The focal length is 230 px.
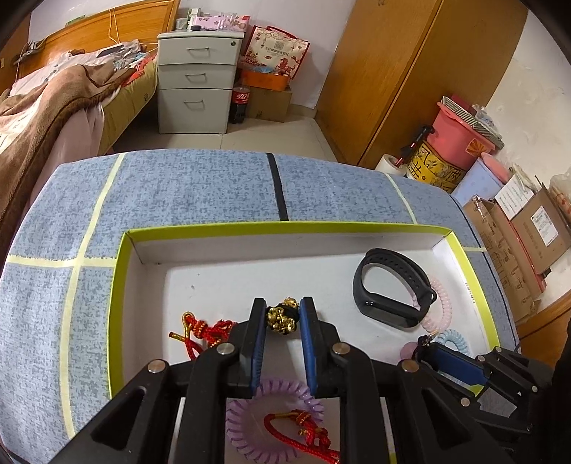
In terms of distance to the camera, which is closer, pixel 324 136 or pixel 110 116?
pixel 110 116

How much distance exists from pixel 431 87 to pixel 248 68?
0.968m

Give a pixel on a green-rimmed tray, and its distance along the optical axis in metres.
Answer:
(285,226), 0.136 metres

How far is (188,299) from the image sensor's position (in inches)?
4.77

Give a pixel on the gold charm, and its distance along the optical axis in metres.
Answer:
(281,314), 0.120 metres

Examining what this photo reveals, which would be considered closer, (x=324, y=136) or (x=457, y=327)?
(x=457, y=327)

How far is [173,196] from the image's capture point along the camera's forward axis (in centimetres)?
16.4

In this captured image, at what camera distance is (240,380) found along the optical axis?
0.062 metres

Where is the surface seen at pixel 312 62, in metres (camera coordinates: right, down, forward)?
(0.186, -1.157, 1.228)

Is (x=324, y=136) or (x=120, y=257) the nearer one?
(x=120, y=257)

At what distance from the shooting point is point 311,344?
3.09 inches

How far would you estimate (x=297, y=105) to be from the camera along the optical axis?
1.493 metres

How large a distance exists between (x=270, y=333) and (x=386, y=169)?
0.983 m

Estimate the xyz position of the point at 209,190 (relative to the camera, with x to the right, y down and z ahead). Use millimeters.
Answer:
(-62, -35, 176)

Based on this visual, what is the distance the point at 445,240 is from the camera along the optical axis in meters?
0.196

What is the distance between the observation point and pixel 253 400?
93 millimetres

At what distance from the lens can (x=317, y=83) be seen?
1366 mm

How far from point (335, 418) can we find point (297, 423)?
2.6cm

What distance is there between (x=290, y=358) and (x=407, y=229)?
0.447 ft
